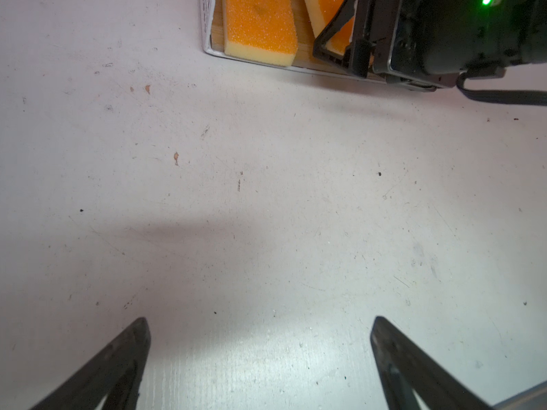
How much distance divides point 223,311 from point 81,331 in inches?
3.54

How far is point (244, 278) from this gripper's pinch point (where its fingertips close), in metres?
0.092

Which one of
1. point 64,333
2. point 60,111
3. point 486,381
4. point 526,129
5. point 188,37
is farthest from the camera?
point 526,129

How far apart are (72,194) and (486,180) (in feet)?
1.556

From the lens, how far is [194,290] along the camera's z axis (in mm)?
169

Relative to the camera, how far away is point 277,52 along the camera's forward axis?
217 millimetres

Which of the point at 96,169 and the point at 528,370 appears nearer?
the point at 96,169

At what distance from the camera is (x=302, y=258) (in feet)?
0.680

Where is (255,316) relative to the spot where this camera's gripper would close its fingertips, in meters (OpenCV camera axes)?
(-0.008, 0.033, 0.086)

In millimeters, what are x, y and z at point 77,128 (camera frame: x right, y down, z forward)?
(-149, -54, 164)

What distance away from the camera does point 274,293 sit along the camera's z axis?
0.191 m

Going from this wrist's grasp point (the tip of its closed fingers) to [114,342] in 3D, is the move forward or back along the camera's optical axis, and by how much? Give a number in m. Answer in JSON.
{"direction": "back", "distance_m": 0.020}

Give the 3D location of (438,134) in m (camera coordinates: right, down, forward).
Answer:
(0.222, -0.090, 0.323)

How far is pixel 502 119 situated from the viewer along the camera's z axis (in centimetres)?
39.5

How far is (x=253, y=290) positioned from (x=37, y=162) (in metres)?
0.178

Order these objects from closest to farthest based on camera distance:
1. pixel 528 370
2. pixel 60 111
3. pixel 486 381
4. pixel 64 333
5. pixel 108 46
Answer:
pixel 64 333 < pixel 60 111 < pixel 108 46 < pixel 486 381 < pixel 528 370

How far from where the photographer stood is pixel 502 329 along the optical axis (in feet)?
0.910

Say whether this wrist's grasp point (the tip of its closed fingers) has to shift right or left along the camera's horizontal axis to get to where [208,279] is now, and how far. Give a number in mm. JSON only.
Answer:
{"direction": "left", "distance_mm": 44}

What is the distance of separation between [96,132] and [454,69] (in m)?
0.264

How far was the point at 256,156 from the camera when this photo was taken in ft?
0.702

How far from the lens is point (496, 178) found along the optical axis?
1.138 feet

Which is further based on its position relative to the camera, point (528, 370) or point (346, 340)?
point (528, 370)

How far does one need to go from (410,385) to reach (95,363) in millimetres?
97

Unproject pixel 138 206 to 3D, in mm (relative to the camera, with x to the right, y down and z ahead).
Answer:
(-102, 1, 167)

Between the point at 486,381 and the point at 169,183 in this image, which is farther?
the point at 486,381

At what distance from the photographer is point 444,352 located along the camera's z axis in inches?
9.45

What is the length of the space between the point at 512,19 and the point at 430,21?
1.63 inches
